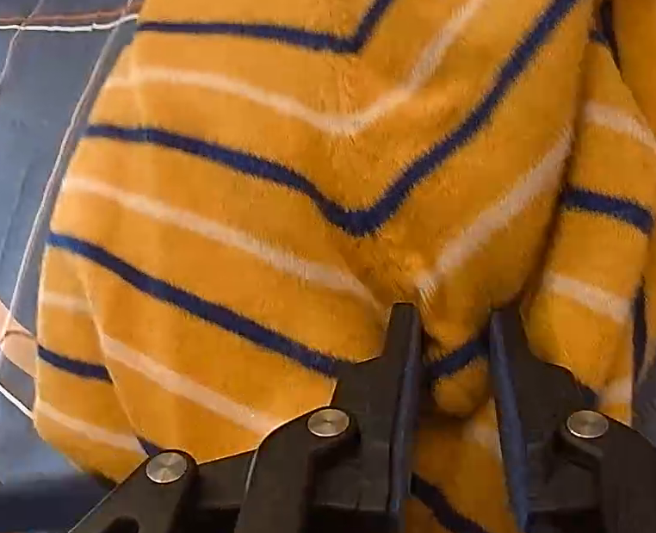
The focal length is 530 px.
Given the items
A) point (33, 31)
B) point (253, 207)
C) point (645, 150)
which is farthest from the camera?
point (33, 31)

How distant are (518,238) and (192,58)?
115mm

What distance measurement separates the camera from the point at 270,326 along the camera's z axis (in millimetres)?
131

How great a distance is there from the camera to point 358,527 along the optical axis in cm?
7.3

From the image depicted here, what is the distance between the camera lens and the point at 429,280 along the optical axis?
11.4 cm

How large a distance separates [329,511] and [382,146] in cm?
8.2

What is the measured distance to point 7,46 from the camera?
0.39 metres

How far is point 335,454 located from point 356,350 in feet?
0.15

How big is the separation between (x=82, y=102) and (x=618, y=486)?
321mm

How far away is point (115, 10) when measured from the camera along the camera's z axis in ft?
0.97

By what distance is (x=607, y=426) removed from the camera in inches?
2.86

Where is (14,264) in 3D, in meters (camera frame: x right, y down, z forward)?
(-0.200, 0.007, 0.294)

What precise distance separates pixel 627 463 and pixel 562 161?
0.07 meters

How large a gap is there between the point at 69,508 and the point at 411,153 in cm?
14.8

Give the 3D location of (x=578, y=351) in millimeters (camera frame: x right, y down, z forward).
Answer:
(53, 20, 106)

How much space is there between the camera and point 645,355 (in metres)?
0.12

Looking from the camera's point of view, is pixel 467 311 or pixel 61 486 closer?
pixel 467 311

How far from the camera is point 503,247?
11.1cm

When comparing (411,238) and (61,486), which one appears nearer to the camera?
(411,238)

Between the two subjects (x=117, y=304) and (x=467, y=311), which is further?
(x=117, y=304)

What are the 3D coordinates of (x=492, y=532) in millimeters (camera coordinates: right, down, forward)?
(34, 63, 109)

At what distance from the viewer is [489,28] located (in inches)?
4.45

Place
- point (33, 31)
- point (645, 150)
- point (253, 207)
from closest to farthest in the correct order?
point (645, 150), point (253, 207), point (33, 31)
